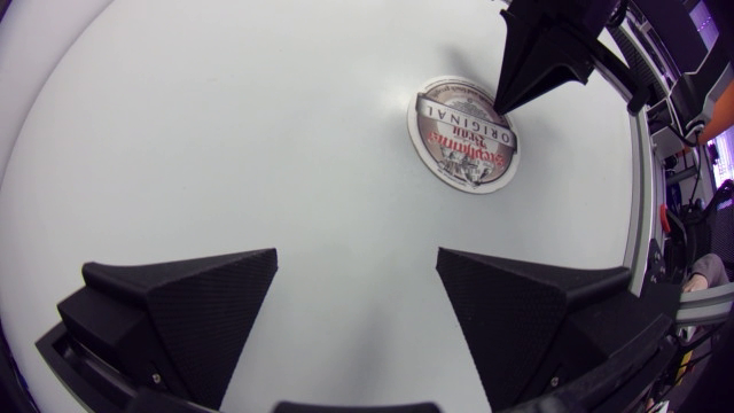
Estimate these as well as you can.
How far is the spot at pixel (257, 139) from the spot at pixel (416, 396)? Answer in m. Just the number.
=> 0.208
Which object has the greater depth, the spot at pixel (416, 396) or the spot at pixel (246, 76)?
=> spot at pixel (246, 76)
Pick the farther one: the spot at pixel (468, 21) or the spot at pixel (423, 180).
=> spot at pixel (468, 21)
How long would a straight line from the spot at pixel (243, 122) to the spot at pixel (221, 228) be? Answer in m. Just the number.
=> 0.075
